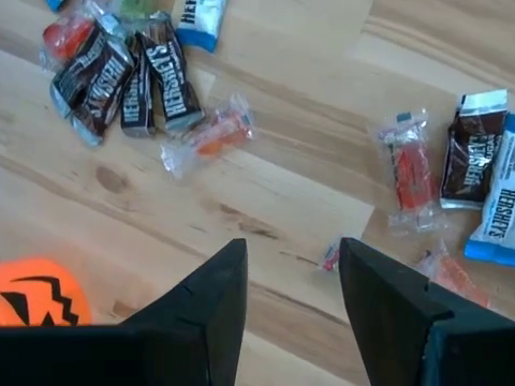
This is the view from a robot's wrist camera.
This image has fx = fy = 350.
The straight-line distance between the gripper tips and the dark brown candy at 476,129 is 16.9 centimeters.
